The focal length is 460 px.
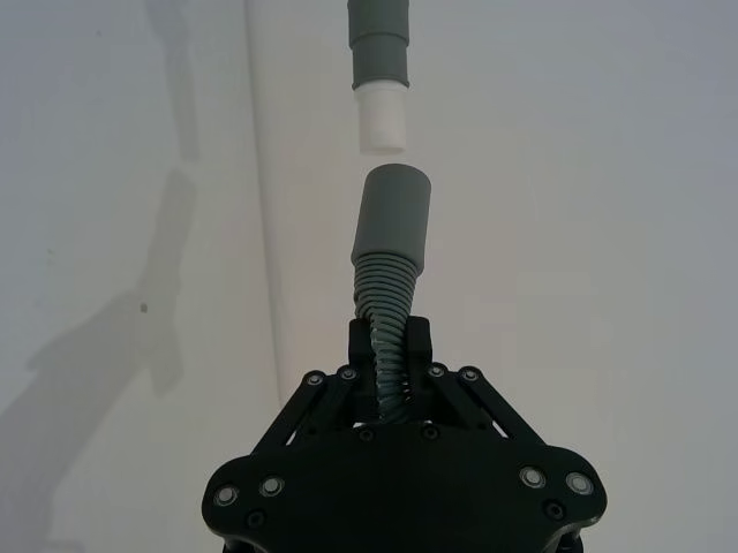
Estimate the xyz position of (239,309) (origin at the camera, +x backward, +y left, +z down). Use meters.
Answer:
(-0.300, 0.087, 0.022)

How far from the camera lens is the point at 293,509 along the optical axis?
9.3 cm

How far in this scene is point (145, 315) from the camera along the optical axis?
227 mm

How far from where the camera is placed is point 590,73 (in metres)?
0.424

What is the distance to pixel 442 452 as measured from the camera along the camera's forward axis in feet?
0.349

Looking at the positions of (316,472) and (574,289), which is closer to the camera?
(316,472)

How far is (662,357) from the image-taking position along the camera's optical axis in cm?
40.3

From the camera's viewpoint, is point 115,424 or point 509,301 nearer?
point 115,424

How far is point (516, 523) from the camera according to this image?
89 millimetres

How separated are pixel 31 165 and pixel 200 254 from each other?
0.100 metres

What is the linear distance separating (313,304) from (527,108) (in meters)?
0.277

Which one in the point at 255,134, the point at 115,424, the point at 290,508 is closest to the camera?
the point at 290,508

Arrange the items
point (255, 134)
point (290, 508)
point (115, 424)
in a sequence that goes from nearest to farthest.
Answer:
point (290, 508) → point (115, 424) → point (255, 134)

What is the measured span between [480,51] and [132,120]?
352 mm

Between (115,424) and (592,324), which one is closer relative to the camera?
(115,424)

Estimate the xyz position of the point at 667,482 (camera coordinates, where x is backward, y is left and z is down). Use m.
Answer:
(-0.397, -0.262, 0.182)

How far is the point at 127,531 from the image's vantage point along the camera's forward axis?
0.204 m

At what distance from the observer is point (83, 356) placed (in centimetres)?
19.4

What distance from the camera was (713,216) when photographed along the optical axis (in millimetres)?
403

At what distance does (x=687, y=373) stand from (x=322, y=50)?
468mm

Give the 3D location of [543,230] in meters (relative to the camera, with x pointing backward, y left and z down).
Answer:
(-0.417, -0.159, -0.042)

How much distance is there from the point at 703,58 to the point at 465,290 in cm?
29.9

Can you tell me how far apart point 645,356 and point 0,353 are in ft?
1.488
